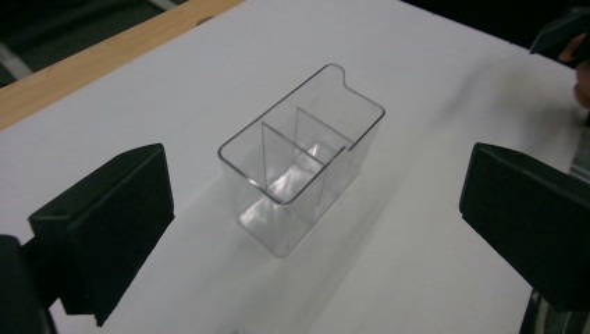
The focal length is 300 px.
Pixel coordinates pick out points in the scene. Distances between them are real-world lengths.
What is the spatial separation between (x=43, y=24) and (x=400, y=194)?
6.264 feet

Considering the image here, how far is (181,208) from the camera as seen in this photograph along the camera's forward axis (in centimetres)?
28.8

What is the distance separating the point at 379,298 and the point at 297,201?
5.05 inches

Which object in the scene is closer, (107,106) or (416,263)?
(416,263)

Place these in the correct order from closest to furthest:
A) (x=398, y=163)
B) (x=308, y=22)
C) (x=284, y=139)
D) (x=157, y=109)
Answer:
(x=284, y=139)
(x=398, y=163)
(x=157, y=109)
(x=308, y=22)

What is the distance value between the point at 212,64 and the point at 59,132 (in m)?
0.193

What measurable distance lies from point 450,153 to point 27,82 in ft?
1.759

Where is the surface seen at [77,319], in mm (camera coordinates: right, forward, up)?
(-169, 232, -118)

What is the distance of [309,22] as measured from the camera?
0.470 metres

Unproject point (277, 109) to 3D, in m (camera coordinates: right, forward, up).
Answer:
(-0.013, 0.228, 0.044)

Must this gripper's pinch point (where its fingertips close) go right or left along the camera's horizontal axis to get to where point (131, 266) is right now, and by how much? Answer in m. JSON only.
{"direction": "left", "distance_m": 0.048}

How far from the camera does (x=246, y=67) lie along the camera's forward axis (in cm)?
40.4

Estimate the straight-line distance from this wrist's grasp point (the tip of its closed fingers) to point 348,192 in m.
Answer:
0.198

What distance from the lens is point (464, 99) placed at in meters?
0.387

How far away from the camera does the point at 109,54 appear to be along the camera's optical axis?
1.416ft

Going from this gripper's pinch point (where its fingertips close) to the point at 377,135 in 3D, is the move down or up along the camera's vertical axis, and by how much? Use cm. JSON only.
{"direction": "up", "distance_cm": 3.8}

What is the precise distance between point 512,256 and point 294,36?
17.14 inches

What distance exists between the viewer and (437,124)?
360 mm

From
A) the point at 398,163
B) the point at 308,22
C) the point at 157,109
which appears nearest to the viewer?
the point at 398,163

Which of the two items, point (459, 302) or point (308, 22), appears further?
point (308, 22)

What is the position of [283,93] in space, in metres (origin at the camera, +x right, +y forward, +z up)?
(-0.015, 0.380, 0.092)

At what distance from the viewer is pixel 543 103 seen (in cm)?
38.7

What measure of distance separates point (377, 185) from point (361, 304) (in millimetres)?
117

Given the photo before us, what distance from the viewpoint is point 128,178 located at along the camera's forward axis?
0.220 ft

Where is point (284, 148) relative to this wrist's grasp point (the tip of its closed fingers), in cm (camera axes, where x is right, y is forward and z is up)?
(-1.8, 12.5, 1.7)

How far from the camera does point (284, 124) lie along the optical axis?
0.242 meters

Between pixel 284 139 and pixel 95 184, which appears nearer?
pixel 95 184
